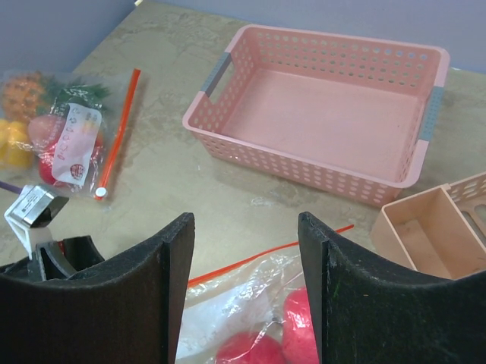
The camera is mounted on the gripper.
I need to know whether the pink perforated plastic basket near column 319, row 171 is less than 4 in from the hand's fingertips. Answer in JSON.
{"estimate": false}
